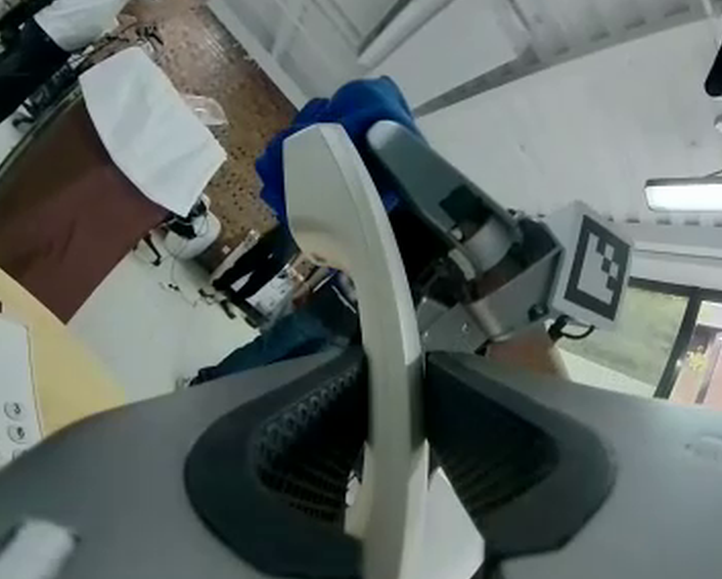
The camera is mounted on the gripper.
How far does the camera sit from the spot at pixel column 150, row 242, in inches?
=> 104.2 in
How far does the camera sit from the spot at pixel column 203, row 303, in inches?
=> 115.1 in
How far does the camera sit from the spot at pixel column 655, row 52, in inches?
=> 31.9 in
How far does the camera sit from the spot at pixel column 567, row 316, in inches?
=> 6.0 in
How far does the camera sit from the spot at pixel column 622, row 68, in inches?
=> 42.8 in
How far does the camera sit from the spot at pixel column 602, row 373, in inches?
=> 85.0 in
